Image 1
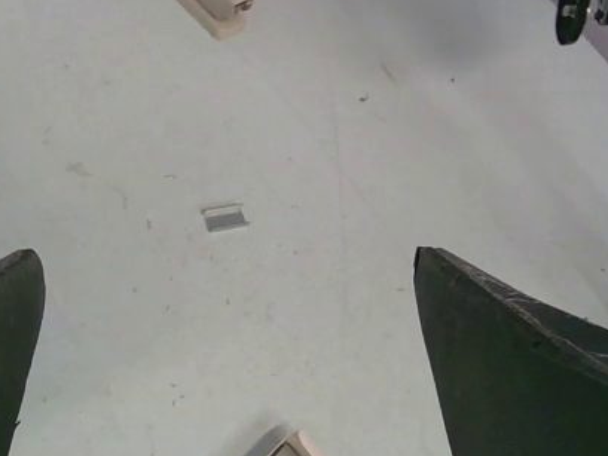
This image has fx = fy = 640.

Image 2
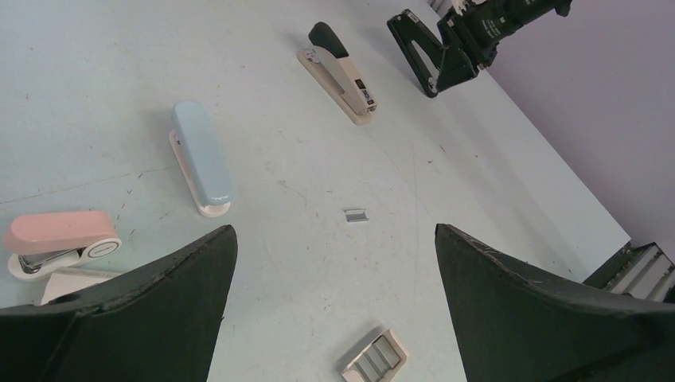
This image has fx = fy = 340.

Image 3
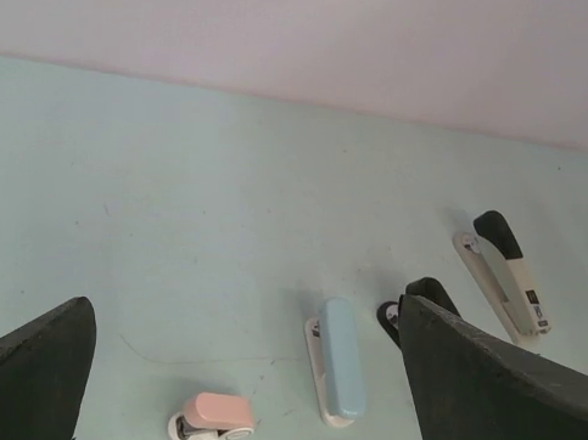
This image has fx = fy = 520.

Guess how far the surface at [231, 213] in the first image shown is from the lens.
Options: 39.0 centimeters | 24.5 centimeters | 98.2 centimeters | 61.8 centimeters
39.0 centimeters
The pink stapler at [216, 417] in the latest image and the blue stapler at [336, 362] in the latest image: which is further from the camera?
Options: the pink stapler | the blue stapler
the blue stapler
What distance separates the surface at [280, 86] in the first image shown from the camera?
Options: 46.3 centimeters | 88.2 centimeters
46.3 centimeters
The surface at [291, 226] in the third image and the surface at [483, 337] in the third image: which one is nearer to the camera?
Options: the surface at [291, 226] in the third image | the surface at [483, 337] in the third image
the surface at [483, 337] in the third image
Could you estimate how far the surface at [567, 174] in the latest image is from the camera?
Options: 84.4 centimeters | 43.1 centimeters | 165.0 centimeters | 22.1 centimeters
84.4 centimeters
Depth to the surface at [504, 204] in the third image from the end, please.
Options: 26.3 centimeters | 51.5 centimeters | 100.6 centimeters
51.5 centimeters
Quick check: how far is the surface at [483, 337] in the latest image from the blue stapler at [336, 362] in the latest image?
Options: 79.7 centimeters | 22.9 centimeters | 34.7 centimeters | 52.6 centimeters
34.7 centimeters
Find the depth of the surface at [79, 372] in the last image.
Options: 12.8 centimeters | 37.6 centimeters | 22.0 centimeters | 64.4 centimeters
12.8 centimeters
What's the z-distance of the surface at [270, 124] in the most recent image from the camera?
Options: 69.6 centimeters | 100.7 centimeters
69.6 centimeters
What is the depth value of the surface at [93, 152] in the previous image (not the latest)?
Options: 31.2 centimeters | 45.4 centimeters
31.2 centimeters
